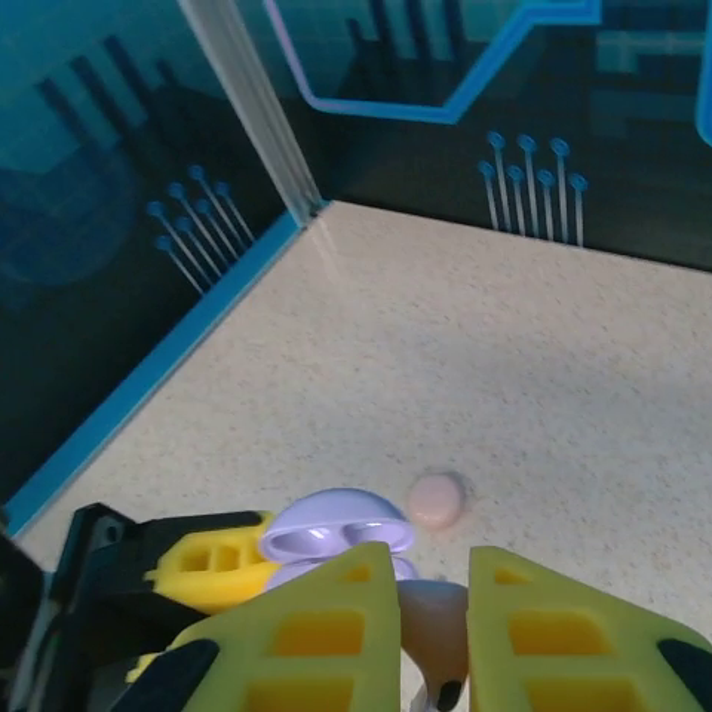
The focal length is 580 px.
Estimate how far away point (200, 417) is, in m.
0.649
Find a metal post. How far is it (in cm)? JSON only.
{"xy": [254, 104], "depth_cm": 75.6}
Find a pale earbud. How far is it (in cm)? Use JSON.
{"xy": [444, 626], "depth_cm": 8.2}
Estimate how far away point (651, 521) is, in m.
0.462
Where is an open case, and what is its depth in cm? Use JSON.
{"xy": [330, 533], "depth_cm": 17.7}
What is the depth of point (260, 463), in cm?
59.0
